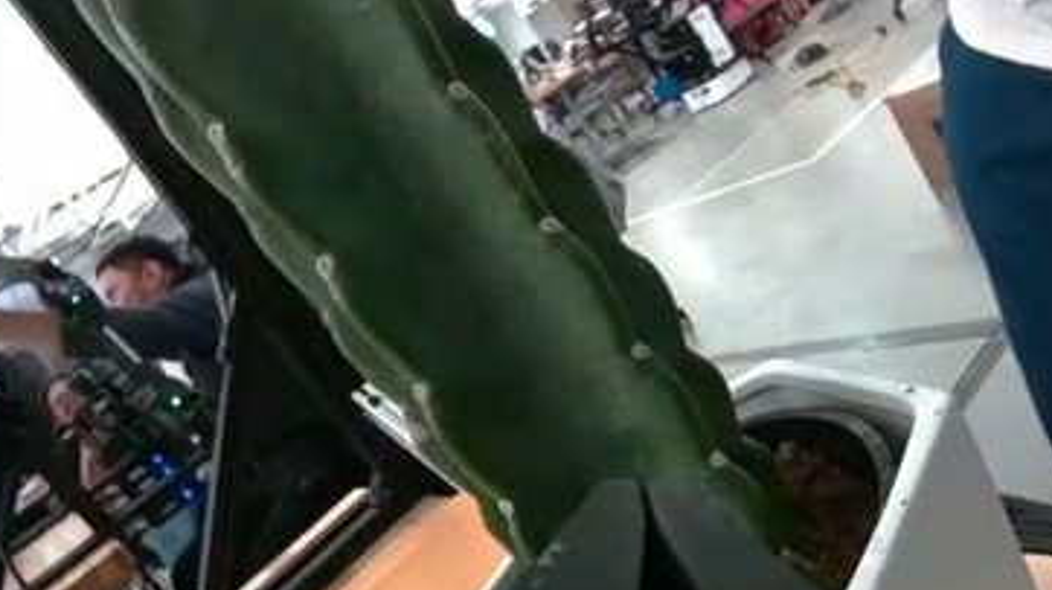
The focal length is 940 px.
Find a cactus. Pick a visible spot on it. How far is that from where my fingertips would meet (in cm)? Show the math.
Where the fingertips would meet: at (655, 529), depth ~ 11.0 cm
Cactus: at (332, 94), depth ~ 16.9 cm
Forward = object depth - fingertip depth = 16.9 - 11.0 = 5.9 cm
Right of the fingertips ~ -5.2 cm
Down from the fingertips ~ -6.8 cm
Distance = sqrt(forward**2 + right**2 + down**2) = sqrt(5.9**2 + (-5.2)**2 + (-6.8)**2) = 10.4 cm
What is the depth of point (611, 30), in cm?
568.0
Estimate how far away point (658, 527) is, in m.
0.09
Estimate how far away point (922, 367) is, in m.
2.57
